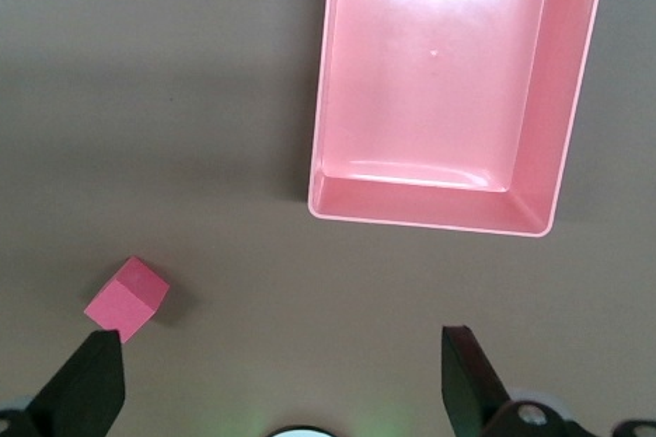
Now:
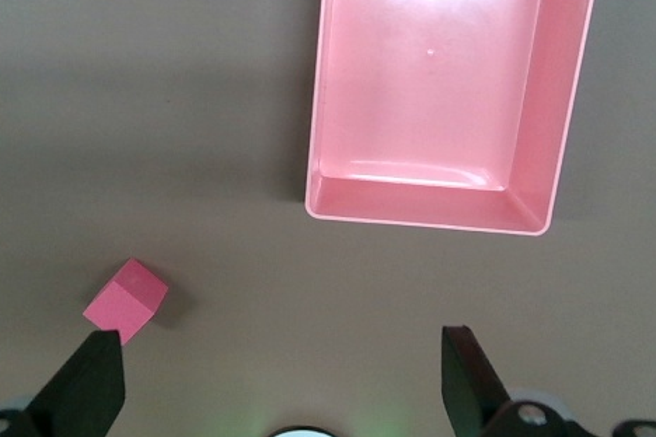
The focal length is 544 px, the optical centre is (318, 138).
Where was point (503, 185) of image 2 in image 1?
[505, 187]
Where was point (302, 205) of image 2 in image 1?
[304, 204]
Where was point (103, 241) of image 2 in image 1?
[104, 239]
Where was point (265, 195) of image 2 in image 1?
[267, 194]
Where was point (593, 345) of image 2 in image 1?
[593, 346]
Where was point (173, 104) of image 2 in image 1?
[175, 102]
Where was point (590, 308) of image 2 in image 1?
[591, 310]
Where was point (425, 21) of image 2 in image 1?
[429, 22]
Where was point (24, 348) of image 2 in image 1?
[24, 345]
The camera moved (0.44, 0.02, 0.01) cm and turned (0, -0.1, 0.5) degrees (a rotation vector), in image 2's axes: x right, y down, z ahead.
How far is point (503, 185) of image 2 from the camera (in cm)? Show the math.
Match in image 1: (505, 187)
Lens distortion: small
Corrected for the turn = (505, 187) rotated by (0, 0.1, -0.5) degrees = (506, 185)
Parallax in x = 506 − 503 = 3 px, too small to triangulate
Depth by eye ≈ 62.3 cm
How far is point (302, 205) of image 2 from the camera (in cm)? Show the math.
Match in image 1: (304, 204)
Lens distortion: small
Corrected for the turn = (304, 204) rotated by (0, 0.1, -0.5) degrees = (306, 204)
Parallax in x = 306 − 302 = 4 px, too small to triangulate
Depth by eye ≈ 63.7 cm
